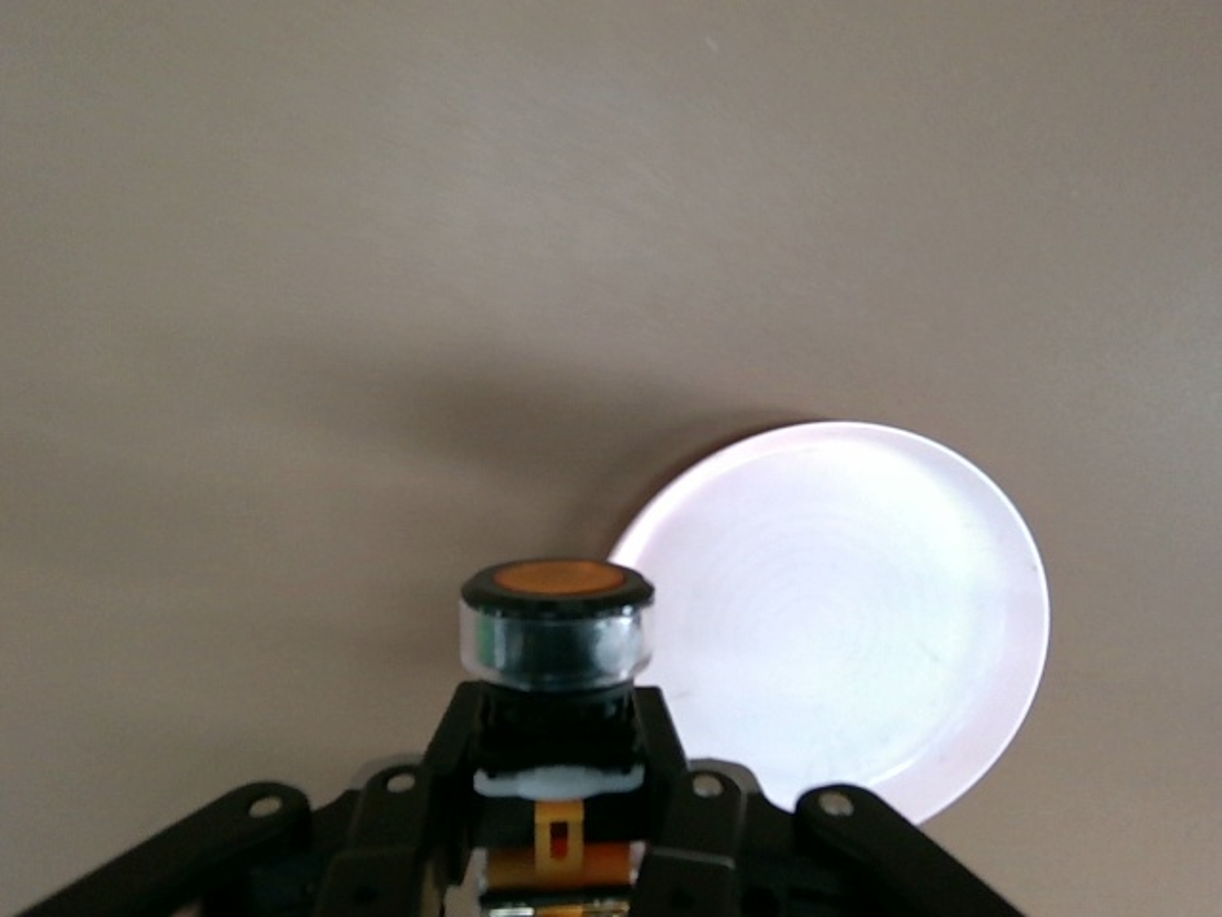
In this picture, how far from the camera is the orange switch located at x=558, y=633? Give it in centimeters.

12.7 centimeters

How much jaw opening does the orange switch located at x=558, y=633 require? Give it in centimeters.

3.4 centimeters

